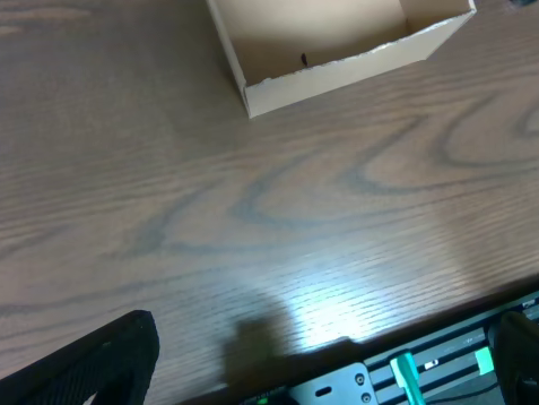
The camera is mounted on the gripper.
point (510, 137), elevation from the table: 0.0 cm.
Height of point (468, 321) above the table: 1.9 cm.
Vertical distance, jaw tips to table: 26.6 cm.
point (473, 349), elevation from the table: 1.9 cm.
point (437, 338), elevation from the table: 1.8 cm.
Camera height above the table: 36.1 cm.
